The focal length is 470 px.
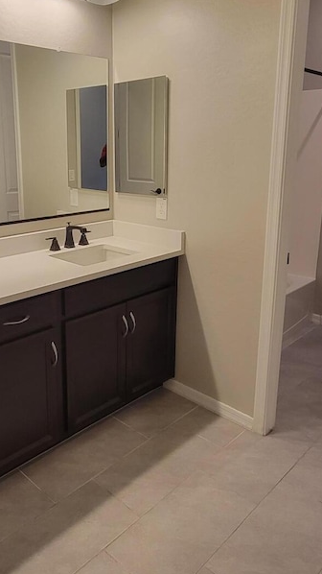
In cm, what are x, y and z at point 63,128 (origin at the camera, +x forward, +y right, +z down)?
(251, -55, -89)

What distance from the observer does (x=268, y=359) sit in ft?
7.71

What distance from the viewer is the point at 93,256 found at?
2603 millimetres

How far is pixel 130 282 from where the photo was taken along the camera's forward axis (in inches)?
91.3

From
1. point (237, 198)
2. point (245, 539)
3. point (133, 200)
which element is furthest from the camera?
point (133, 200)

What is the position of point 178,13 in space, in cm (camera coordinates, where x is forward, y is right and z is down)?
(223, 9, -136)

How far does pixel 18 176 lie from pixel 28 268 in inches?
20.8

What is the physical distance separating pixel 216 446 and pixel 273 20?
75.8 inches

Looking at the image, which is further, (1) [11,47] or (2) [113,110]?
(2) [113,110]

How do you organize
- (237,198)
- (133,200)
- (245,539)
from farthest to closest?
(133,200) → (237,198) → (245,539)

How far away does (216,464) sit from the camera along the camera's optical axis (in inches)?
88.0

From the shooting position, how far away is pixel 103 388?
235 cm

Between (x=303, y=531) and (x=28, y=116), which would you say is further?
(x=28, y=116)

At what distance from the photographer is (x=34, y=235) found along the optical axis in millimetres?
2402

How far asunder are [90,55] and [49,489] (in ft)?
7.15

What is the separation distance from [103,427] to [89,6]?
7.33 ft

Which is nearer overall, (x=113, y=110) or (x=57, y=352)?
(x=57, y=352)

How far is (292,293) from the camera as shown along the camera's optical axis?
11.6 feet

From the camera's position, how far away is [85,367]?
87.2 inches

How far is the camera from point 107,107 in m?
2.64

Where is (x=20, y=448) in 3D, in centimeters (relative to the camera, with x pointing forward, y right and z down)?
(201, -60, 67)

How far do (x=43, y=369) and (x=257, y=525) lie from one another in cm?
101

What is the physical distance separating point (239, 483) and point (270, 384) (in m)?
0.49
